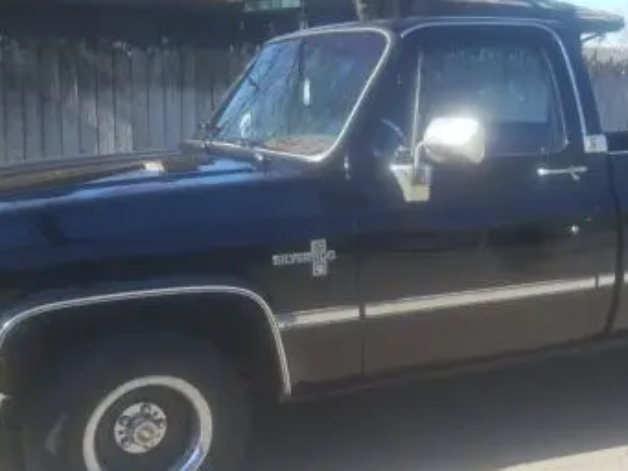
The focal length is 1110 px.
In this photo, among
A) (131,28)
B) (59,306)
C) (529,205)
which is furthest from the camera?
(131,28)

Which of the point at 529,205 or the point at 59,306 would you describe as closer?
the point at 59,306

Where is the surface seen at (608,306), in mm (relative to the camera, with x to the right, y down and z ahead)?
(1393, 337, 5141)

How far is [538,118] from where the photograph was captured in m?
5.06

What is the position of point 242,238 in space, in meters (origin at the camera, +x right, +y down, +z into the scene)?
(-0.27, 0.01, 4.31)

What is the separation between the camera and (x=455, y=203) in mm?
4723

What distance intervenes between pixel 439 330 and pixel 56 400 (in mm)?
1593

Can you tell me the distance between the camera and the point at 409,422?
5678 mm

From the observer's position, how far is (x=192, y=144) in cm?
567

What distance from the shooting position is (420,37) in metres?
4.86

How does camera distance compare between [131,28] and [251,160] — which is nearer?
[251,160]

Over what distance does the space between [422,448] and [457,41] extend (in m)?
1.93

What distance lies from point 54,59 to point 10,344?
765 centimetres

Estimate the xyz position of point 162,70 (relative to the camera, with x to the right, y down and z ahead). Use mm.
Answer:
(-1569, -1724, 11705)

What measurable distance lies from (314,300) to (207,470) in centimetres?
78

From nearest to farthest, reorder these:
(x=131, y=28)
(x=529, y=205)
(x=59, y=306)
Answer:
(x=59, y=306) < (x=529, y=205) < (x=131, y=28)

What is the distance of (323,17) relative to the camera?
58.5 ft

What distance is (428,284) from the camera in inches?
184

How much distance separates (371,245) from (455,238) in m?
0.41

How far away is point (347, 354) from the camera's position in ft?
15.0

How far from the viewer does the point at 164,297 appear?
4187 mm

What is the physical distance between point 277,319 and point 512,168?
1.29 m

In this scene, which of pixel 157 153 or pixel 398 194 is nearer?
pixel 398 194
